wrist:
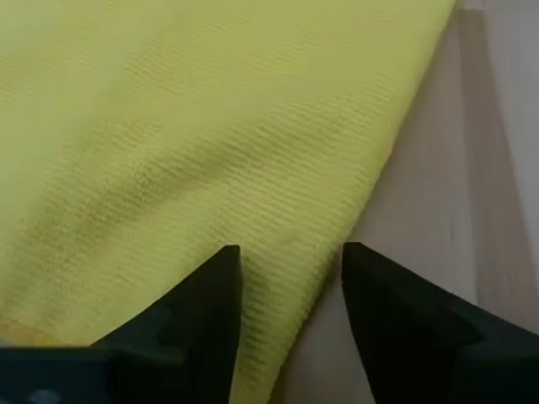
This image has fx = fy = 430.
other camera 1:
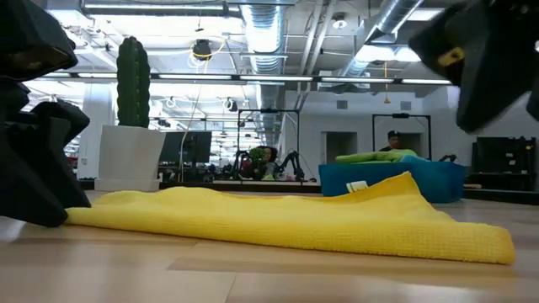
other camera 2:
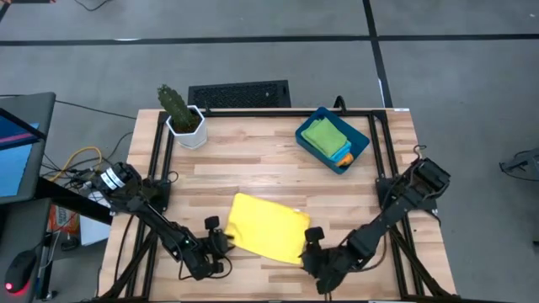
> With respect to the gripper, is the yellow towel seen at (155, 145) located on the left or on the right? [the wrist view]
I'd say left.
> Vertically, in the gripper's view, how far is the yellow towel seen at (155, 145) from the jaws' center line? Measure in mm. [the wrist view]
Target offset 24 millimeters up.
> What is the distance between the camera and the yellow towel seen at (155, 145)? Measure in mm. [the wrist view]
Estimated at 126 millimeters.
